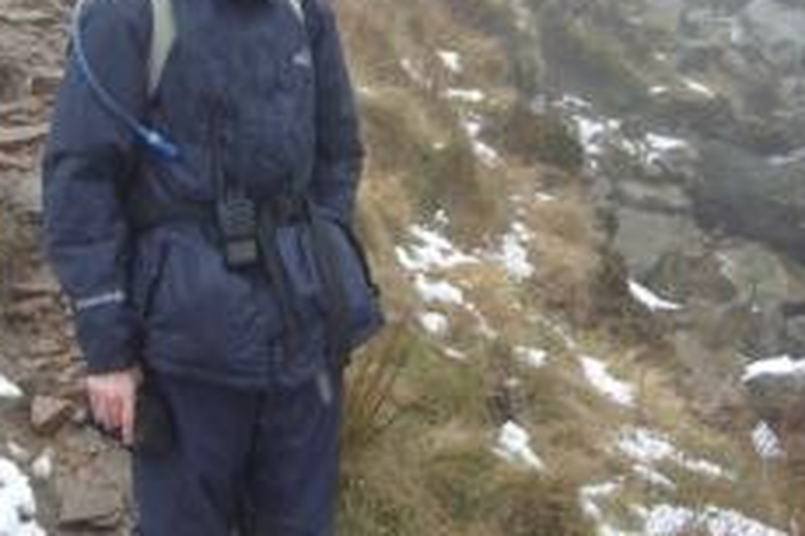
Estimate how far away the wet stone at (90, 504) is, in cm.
611.3
